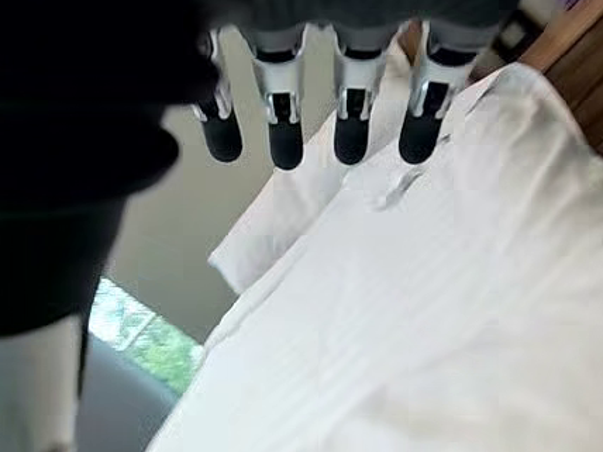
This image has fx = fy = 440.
What depth would a depth sensor at the camera report for pixel <282, 394>?
Answer: 67 cm
ok so pixel <347, 71> and pixel <499, 248>, which one is further away from the camera in this shot
Answer: pixel <499, 248>
Depth estimate for pixel <581, 221>, please.
Answer: 41 cm
What depth does the camera see pixel <468, 249> at?
Answer: 52 cm
For this image, determine the depth of pixel <448, 331>.
Answer: 45 cm
how far between pixel <468, 249> and pixel <499, 248>
Answer: 5 cm
